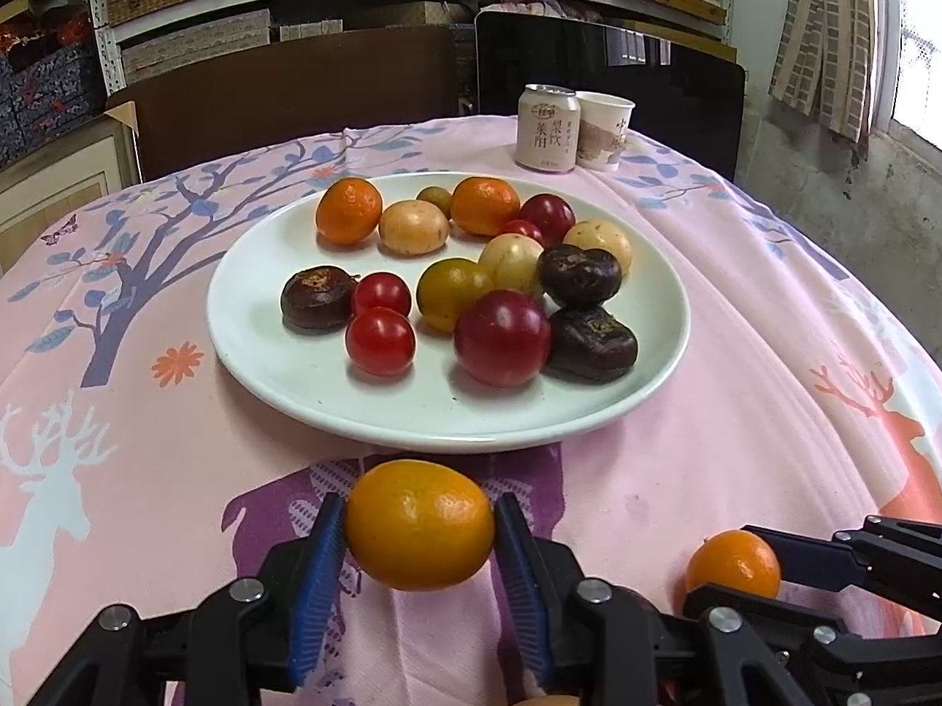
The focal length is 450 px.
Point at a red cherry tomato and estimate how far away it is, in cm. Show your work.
Position in the image: (382, 341)
Endpoints: (348, 326), (411, 357)
Span in pixels = √((411 - 348)² + (357 - 326)²) = 70 px
Actual span ≈ 3.0 cm
Distance from the camera = focal length × actual span / span in pixels = 450 × 3.0 / 70 = 19.3 cm
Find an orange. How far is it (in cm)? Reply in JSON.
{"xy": [418, 526], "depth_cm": 10.3}
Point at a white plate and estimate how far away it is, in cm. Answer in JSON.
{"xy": [426, 410], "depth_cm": 18.7}
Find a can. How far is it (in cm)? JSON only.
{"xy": [548, 110], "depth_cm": 36.2}
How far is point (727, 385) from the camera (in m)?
0.204
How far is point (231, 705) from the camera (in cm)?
4.9
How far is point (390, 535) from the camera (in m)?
0.103
